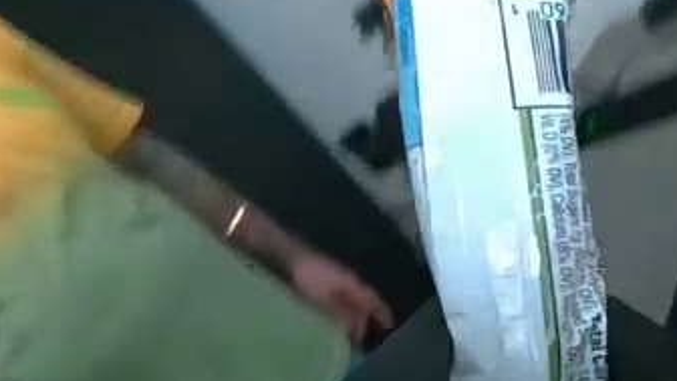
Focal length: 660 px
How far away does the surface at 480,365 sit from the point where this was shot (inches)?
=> About 3.4 in.
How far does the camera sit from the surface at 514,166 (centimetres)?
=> About 9.5 cm.
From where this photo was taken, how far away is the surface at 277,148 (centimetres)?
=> About 192.1 cm.
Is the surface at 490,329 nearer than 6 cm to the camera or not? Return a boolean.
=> False
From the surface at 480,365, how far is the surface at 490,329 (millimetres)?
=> About 5 mm.
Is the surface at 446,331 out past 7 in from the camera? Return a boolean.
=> False
